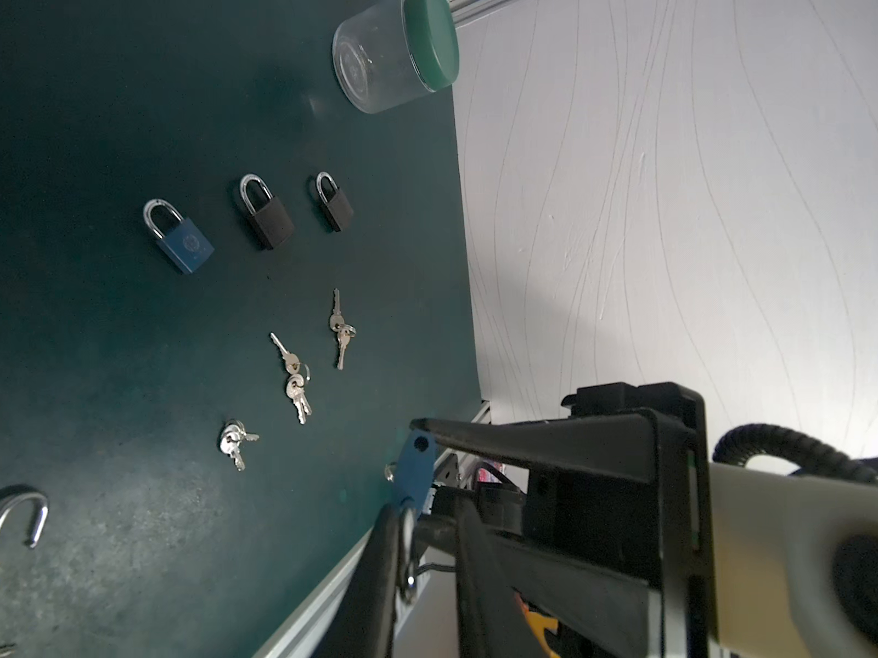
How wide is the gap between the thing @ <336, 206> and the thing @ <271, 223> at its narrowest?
5cm
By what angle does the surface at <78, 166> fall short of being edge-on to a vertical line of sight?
90°
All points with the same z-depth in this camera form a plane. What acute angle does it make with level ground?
65°
